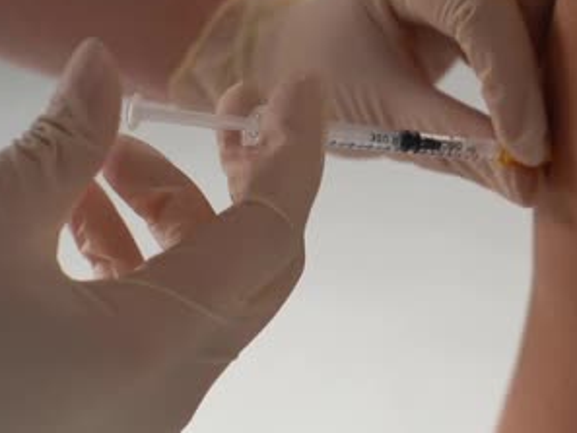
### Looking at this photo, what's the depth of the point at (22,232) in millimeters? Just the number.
527

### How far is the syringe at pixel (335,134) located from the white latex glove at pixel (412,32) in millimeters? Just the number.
73

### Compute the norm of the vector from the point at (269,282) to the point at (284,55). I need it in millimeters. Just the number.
158

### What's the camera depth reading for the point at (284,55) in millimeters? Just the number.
706

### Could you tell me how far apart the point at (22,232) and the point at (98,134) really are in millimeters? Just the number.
37

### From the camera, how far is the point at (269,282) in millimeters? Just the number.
567

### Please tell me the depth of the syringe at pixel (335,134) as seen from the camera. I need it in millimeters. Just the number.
640

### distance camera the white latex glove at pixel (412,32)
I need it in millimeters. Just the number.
697

